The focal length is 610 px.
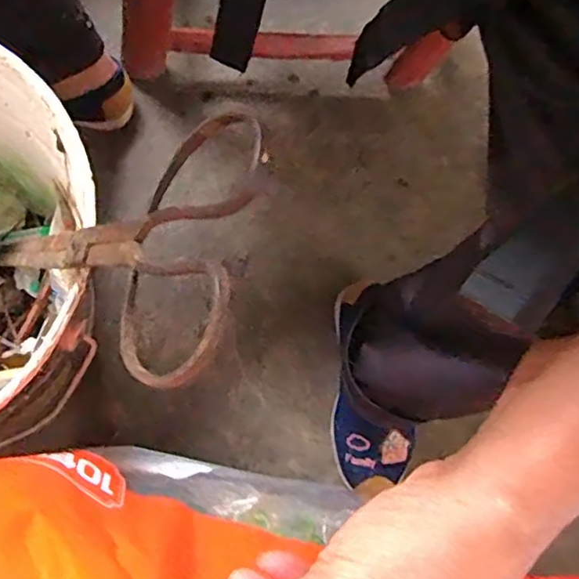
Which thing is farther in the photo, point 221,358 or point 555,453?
point 221,358

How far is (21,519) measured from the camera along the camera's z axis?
0.286 m

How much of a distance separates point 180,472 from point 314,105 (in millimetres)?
548

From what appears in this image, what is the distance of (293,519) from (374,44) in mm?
351

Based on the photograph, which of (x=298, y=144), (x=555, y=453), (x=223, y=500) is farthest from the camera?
(x=298, y=144)

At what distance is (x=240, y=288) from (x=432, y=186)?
0.294m

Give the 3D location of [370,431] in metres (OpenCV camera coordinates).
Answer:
(0.085, 0.157, 0.699)

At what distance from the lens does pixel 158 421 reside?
2.226ft

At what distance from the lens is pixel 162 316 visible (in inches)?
27.63

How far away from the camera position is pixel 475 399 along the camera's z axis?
20.09 inches

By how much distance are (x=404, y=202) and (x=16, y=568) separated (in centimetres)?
66.0

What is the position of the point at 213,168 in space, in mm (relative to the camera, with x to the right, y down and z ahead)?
(-97, -150, 755)

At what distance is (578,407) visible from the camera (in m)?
0.232

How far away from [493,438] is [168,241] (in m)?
0.534

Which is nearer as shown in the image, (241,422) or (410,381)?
(410,381)

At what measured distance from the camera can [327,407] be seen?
0.721 metres

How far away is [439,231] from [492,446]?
2.024ft

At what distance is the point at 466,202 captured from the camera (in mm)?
832

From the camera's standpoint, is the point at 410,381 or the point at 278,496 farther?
the point at 410,381

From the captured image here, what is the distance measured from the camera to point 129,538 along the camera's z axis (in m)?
0.337

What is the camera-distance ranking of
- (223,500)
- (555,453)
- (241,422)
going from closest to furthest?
1. (555,453)
2. (223,500)
3. (241,422)

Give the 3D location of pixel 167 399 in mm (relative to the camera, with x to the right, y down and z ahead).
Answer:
(-142, 126, 688)

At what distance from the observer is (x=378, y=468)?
68.1cm
